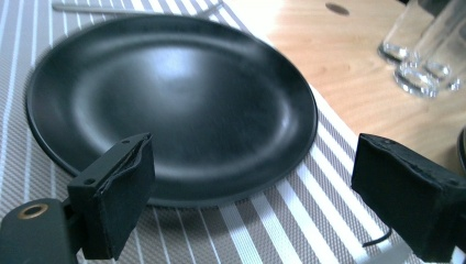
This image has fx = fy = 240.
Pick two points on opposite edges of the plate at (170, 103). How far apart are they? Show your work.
Real size ≈ 19.6 cm
Opposite edges: (26, 110), (315, 110)
Size in the image = 315 - 26 = 289 px
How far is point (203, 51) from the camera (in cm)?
24.8
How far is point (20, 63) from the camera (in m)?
0.199
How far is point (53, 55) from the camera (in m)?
0.172
